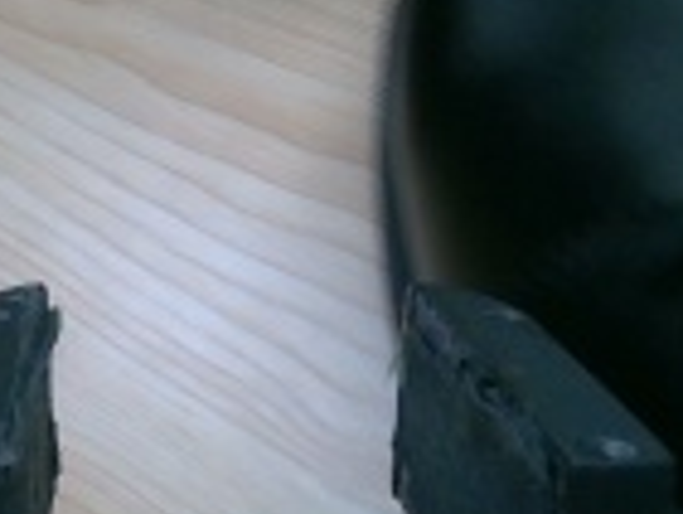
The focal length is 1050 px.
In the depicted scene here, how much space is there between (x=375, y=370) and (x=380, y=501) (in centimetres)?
2.8

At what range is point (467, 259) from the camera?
178mm

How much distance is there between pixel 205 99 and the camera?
26.7 centimetres

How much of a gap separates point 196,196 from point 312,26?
5.6 cm

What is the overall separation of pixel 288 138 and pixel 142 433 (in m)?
0.08

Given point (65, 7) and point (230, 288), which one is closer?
point (230, 288)

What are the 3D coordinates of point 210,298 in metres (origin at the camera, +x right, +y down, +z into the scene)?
(-0.030, 0.009, 0.237)

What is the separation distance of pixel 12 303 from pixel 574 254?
7.8cm

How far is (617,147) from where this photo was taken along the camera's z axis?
0.17 metres

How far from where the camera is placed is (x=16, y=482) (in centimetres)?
7.4

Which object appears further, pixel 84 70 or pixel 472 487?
pixel 84 70

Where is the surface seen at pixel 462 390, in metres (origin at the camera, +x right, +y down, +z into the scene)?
(0.010, 0.011, 0.092)

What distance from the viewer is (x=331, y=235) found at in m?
0.24

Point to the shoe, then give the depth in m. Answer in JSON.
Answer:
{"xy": [670, 99], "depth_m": 0.174}

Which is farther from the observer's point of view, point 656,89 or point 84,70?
point 84,70

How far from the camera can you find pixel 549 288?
0.14 m

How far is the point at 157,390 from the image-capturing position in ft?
0.74

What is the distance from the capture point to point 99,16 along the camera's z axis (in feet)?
0.95
